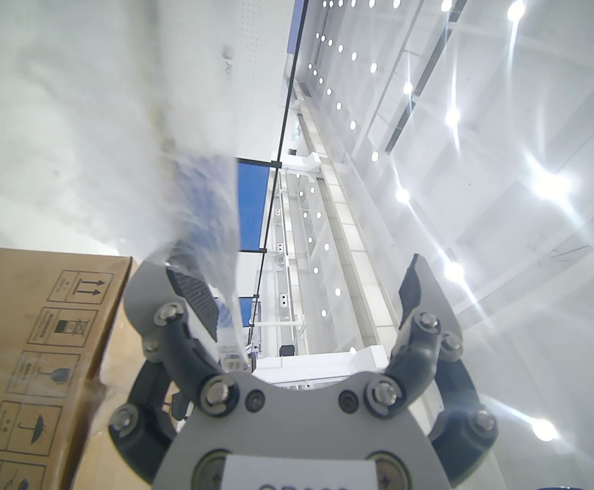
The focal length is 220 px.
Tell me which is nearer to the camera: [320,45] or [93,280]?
[93,280]

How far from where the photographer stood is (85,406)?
0.155 meters

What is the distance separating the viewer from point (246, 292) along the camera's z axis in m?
4.030

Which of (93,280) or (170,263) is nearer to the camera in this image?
(170,263)

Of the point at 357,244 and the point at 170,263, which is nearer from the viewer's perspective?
the point at 170,263

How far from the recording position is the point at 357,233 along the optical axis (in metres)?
6.807

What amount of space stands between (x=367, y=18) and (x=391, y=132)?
3.759m

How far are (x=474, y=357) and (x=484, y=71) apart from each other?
4943 mm

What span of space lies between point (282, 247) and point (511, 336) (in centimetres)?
607.2

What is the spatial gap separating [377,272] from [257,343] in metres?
3.912

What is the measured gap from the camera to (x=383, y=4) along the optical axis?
5332 millimetres

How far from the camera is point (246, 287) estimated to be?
12.933 feet

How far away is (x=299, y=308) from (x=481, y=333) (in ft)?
15.866

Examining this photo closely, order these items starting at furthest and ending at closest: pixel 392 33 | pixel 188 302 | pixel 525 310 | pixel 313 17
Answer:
pixel 313 17
pixel 392 33
pixel 525 310
pixel 188 302

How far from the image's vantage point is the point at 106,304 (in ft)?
0.633

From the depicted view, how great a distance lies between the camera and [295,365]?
17.322ft

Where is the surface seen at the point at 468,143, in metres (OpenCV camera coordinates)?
(3.067, -1.884, 3.955)

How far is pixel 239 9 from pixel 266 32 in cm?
22.9

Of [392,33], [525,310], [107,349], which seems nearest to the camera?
[107,349]

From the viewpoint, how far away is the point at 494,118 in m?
3.446

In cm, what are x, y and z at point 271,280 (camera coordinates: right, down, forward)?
(-98.6, 114.4, 729.1)

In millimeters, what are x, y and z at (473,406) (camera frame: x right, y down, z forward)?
(52, 49, 63)

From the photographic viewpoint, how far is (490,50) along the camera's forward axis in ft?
10.811
